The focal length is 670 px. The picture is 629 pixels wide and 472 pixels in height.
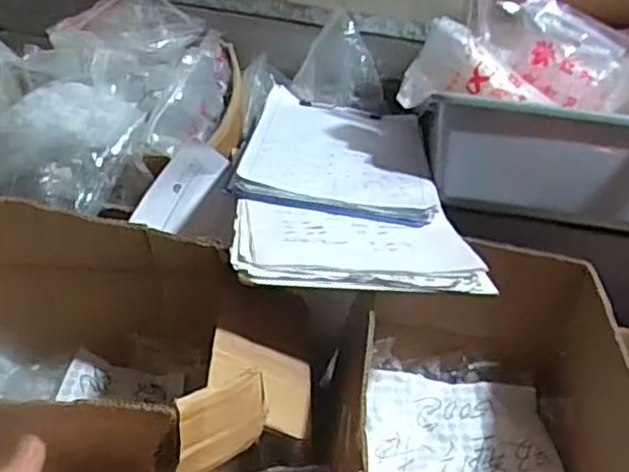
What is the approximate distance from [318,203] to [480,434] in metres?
0.287

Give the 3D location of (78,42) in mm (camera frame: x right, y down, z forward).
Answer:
(-303, -249, 849)

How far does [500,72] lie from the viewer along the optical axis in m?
0.740

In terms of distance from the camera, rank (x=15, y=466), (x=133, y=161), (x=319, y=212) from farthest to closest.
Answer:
1. (x=133, y=161)
2. (x=319, y=212)
3. (x=15, y=466)

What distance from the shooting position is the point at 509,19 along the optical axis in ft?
2.660

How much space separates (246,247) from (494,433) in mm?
325

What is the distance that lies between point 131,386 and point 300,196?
0.270m

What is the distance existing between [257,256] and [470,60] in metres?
0.343

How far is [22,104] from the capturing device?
808 mm

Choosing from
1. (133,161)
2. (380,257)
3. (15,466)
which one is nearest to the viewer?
(15,466)

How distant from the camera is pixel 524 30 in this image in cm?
78.1

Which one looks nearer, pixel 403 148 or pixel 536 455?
pixel 536 455

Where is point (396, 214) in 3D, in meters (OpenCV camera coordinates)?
(0.084, -0.022, 0.681)

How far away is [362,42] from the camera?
0.927 metres

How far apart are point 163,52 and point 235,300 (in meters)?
0.388

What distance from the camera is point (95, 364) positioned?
2.303ft

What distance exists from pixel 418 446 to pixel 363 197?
0.256m

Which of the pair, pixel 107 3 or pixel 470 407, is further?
pixel 107 3

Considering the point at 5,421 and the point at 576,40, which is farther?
the point at 576,40

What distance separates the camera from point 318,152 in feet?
2.598

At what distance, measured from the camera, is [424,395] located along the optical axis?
2.348 feet

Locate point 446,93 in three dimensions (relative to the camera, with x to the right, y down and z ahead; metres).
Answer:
(0.144, -0.156, 0.733)

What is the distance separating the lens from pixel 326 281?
0.564 m
